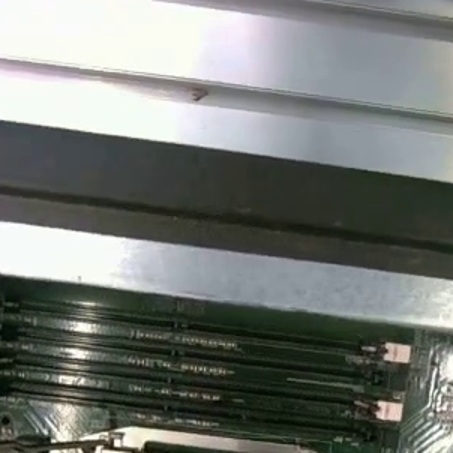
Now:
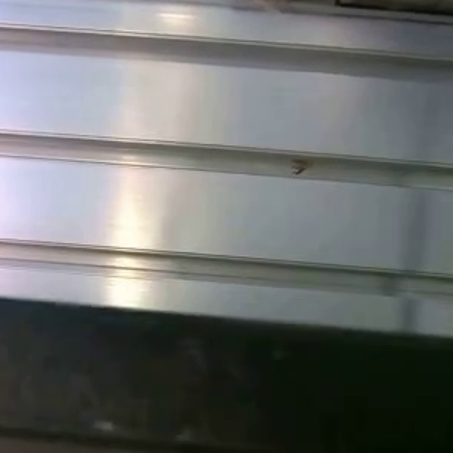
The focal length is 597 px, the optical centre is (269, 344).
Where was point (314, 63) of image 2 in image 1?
[215, 0]
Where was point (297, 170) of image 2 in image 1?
[196, 97]
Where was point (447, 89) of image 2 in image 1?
[332, 30]
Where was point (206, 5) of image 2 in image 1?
out of view
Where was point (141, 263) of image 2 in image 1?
hidden
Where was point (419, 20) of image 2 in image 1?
out of view
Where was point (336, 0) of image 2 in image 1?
out of view
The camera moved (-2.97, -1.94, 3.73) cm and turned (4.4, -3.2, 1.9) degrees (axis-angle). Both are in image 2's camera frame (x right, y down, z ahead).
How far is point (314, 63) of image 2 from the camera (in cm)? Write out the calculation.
In image 1: (215, 0)
Lens distortion: too large to triangulate
Depth ≈ 22.0 cm
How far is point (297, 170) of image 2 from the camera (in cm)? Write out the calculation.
In image 1: (196, 97)
Lens distortion: small
With the camera's turn undone = (196, 97) rotated by (-4.4, 3.2, -1.9) degrees = (224, 152)
Shift in x = 224 − 297 = -73 px
Pixels from centre = 224 − 269 = -45 px
Depth = (focal length × move right − pixels from centre × move ahead) / shift = (597 × (-2.97) − (-45) × 3.73) / (-73) = (-1773.09 − (-167.85)) / (-73) = -1605.24 / (-73) = 22.0 cm
